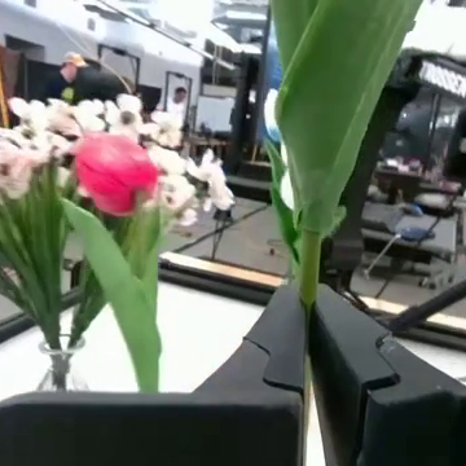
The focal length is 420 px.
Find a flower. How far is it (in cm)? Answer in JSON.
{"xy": [115, 170], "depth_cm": 20.1}
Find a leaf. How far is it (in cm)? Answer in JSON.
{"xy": [130, 299], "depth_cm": 21.7}
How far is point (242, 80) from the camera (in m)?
1.36
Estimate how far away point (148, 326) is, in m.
0.22
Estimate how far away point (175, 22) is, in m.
4.68
